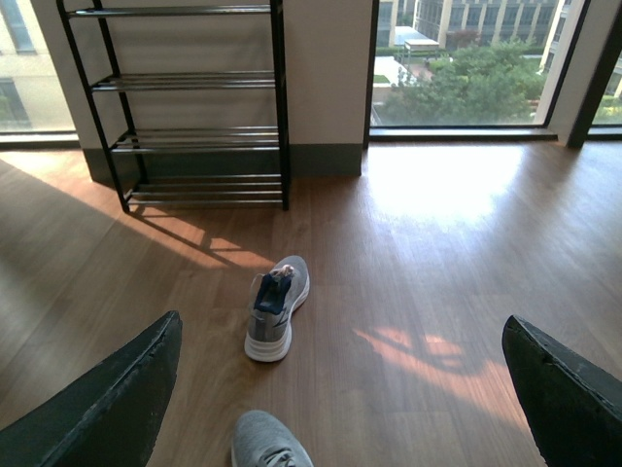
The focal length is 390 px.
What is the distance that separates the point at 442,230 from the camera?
3.527 feet

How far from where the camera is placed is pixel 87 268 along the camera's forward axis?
939 millimetres

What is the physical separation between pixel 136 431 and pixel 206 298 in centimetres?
79.9

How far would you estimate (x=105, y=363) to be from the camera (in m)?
0.074

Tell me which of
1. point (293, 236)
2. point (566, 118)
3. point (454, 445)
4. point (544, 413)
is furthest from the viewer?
point (566, 118)

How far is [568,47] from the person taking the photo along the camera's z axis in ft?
5.009

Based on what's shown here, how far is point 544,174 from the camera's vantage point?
1.390 metres

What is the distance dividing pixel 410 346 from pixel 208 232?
62.2 cm

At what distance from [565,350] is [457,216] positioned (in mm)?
1124

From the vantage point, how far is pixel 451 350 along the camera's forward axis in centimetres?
72.7

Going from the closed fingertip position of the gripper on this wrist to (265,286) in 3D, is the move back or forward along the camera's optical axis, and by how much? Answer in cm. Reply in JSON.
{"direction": "forward", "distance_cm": 59.2}

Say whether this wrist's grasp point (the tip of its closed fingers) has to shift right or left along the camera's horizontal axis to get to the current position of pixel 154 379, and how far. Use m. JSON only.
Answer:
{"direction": "left", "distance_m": 0.041}

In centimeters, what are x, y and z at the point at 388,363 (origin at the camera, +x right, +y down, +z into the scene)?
(14.1, 22.9, 70.6)

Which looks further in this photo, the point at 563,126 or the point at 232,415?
the point at 563,126

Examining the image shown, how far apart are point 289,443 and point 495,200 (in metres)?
1.018

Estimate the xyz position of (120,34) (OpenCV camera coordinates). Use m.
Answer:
(-0.549, -0.584, 1.101)

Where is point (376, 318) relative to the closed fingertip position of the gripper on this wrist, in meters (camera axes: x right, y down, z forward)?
(0.126, 0.142, 0.694)

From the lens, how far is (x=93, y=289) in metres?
0.871

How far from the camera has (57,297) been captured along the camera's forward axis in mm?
849

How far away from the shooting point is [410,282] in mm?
886

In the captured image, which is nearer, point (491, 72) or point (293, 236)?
point (293, 236)

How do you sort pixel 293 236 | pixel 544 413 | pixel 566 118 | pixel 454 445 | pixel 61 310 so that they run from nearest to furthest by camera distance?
pixel 544 413 → pixel 454 445 → pixel 61 310 → pixel 293 236 → pixel 566 118

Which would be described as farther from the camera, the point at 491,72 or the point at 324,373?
the point at 491,72

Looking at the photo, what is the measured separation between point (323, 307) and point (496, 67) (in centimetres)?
137.4

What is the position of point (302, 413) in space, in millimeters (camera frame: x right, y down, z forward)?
(-14, 286, 627)

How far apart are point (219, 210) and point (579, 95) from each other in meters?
1.481

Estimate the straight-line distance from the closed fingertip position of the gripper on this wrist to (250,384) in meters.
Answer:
0.626
